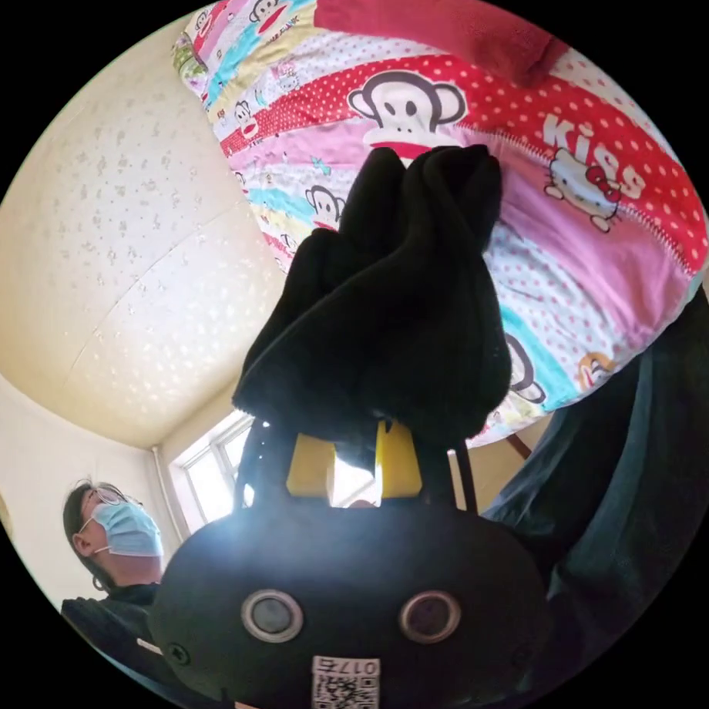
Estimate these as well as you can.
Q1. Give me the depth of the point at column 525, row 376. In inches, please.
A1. approx. 11.4 inches

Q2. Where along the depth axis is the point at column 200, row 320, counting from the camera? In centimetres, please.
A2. approx. 138.2 centimetres

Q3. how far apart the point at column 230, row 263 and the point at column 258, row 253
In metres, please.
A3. approx. 0.210 metres

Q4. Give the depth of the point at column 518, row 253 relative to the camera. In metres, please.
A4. approx. 0.208 metres

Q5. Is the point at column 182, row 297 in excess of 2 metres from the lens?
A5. no

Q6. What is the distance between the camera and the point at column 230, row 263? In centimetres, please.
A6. approx. 127.3 centimetres

